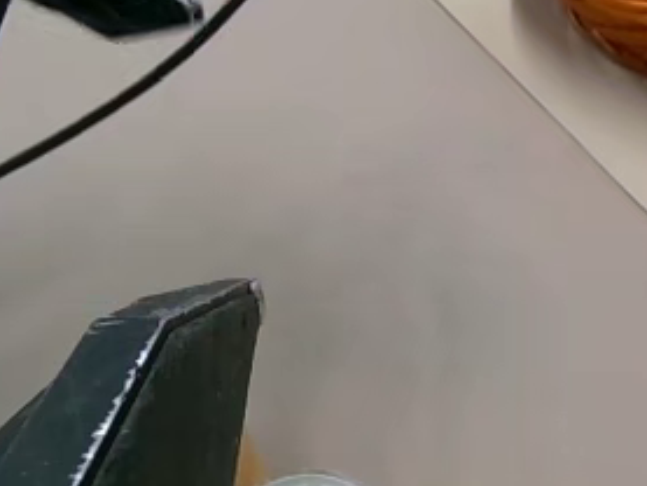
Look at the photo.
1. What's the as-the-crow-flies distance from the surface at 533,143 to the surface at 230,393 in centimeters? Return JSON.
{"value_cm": 45.8}
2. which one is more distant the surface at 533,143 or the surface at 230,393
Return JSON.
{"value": "surface at 533,143"}
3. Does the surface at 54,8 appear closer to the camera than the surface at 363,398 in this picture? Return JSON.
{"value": true}
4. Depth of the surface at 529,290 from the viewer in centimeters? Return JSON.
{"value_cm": 44.0}
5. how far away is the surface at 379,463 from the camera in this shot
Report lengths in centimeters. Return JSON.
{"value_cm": 37.4}
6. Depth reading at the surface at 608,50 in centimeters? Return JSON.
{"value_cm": 57.9}
